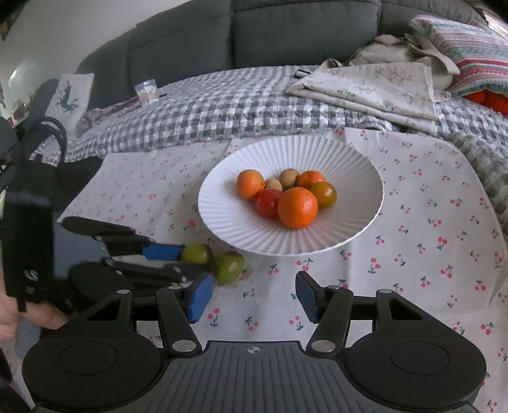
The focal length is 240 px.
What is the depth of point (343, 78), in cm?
47.0
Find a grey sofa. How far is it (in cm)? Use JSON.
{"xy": [254, 32], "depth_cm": 70.7}
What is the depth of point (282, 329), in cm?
18.7
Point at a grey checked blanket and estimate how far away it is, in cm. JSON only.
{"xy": [222, 105], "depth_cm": 46.1}
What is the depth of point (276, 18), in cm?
64.9
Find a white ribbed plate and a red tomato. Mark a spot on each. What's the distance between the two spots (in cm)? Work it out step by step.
White ribbed plate: pixel (286, 241), depth ≈ 22.2 cm
Red tomato: pixel (267, 203), depth ≈ 26.0 cm
Offset across the image ≈ 4.1 cm
Depth offset = 26.0 - 22.2 = 3.8 cm
Straight-line distance = sqrt(offset across the image^2 + depth offset^2) = sqrt(4.1^2 + 3.8^2) = 5.6 cm
